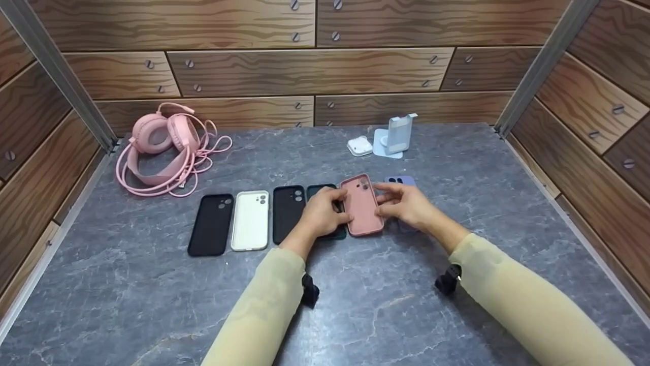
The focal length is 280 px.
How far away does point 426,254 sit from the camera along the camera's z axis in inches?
22.33

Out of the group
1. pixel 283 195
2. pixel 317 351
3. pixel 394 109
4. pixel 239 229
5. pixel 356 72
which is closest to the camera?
pixel 317 351

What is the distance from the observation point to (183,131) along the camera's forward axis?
0.676 metres

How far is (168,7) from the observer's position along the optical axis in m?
0.583

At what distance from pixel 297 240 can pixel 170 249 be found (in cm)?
28.2

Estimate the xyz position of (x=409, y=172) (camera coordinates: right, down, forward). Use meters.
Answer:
(0.246, -0.012, 0.717)

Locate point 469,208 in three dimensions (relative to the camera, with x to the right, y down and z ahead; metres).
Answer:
(0.362, 0.073, 0.647)

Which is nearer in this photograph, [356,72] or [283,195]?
[283,195]

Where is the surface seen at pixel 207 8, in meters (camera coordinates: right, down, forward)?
(-0.230, -0.362, 0.591)

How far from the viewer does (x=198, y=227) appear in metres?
0.589

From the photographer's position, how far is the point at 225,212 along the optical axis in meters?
0.619

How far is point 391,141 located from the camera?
0.731 meters

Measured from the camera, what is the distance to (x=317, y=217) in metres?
0.523

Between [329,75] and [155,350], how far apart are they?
677 mm

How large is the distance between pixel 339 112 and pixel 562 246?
607mm

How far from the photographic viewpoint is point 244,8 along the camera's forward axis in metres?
0.596

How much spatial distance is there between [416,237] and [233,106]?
58.0 cm

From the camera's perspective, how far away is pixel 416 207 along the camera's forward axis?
0.522 metres

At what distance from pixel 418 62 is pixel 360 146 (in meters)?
0.258

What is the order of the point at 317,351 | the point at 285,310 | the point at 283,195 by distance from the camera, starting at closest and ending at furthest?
the point at 285,310, the point at 317,351, the point at 283,195

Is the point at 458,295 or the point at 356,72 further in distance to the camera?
the point at 356,72

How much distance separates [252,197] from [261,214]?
55 mm

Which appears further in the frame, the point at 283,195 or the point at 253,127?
the point at 253,127
